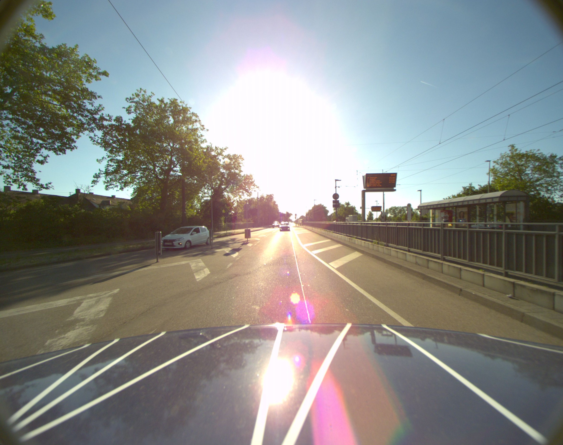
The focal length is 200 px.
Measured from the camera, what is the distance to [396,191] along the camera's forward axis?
10506 millimetres

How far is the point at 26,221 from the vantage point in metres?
12.2

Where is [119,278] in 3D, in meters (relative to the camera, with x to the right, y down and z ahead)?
(-5.37, 1.77, 6.49)

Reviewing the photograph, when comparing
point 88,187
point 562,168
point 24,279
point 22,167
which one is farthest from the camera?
point 562,168

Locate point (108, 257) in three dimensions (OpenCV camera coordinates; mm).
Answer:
(-9681, 1816, 11011)

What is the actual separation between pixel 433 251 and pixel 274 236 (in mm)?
18131

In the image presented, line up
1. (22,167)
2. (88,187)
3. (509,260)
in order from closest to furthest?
(509,260)
(22,167)
(88,187)

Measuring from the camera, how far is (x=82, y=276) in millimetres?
6876

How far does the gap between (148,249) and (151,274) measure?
806 centimetres

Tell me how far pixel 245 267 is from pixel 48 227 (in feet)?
50.0

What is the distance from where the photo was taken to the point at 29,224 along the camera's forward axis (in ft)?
39.9

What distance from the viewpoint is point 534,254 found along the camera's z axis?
9.99 feet

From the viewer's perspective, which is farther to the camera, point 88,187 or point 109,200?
point 109,200

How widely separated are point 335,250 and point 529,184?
30.3 metres

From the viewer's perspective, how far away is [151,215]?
2039 centimetres

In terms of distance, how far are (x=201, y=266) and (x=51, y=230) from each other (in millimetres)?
13803

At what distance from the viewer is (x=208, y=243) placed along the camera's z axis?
1481 centimetres

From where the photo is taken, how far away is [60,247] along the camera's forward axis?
44.0ft

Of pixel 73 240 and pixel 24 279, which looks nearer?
pixel 24 279

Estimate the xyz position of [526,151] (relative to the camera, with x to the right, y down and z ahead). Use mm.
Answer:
(33633, -9999, 27275)

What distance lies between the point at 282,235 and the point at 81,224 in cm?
1691

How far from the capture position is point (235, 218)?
2153 inches

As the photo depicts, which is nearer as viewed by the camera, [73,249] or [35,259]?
[35,259]
